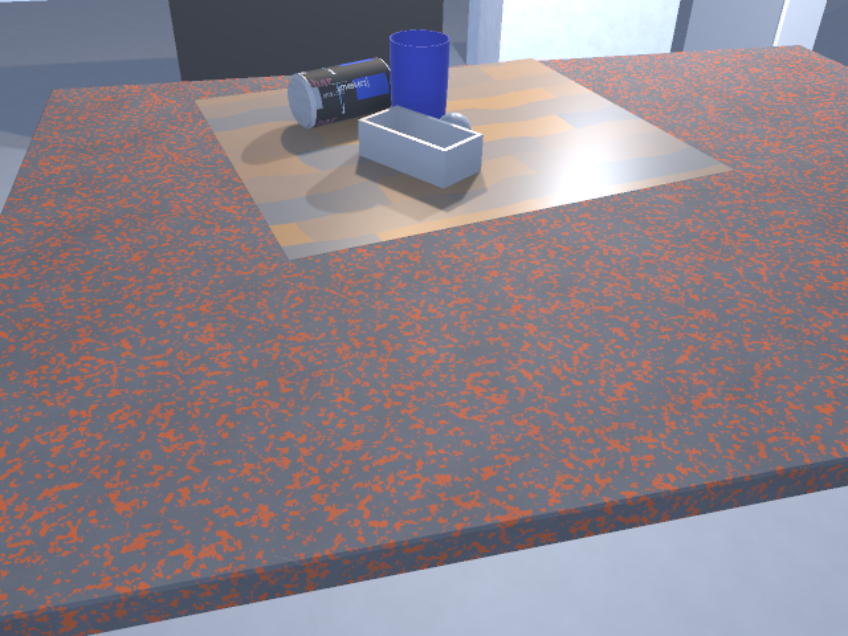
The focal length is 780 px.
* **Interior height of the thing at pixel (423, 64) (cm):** 11
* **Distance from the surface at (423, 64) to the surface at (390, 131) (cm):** 10
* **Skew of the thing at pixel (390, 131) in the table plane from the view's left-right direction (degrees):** 41
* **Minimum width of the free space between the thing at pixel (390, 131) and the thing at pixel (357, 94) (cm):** 6
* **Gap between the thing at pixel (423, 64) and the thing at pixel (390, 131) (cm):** 1
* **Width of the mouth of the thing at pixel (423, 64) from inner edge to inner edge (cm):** 7
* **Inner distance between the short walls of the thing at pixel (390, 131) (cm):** 12
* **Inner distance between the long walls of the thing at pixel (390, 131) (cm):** 5
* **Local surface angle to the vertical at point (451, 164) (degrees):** 0
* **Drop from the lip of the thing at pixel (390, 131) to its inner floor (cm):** 4
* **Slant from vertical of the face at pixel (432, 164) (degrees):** 0
